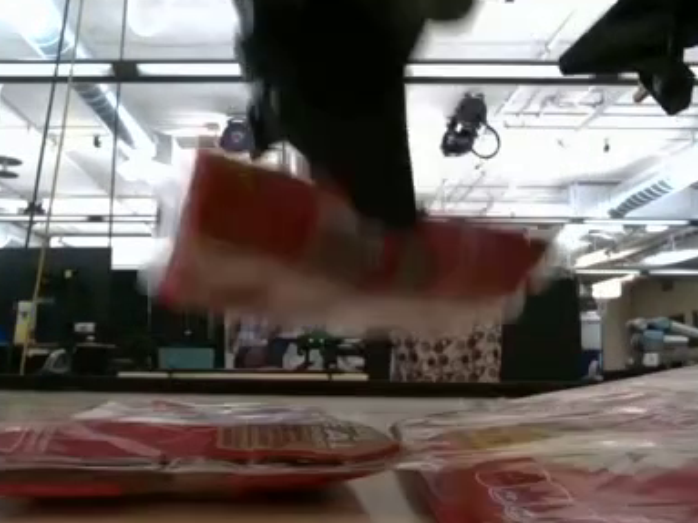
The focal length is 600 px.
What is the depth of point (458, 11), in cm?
27.1
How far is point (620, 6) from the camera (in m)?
0.45
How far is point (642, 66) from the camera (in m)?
0.46
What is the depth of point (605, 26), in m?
0.45
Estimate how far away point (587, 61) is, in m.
0.47
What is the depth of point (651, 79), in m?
0.53
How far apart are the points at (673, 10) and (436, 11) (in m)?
0.27
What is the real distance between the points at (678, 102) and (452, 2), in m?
0.34
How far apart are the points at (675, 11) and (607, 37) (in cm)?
4.4
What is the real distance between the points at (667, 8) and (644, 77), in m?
0.13
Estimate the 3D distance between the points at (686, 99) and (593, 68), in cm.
9.4
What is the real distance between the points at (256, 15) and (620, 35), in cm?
34.2
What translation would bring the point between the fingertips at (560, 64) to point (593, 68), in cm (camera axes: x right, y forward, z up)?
2.2, -0.7, -0.6
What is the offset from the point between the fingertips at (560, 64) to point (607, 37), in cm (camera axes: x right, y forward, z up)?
2.3, -2.8, 0.9
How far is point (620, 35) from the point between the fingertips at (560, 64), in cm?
4.6
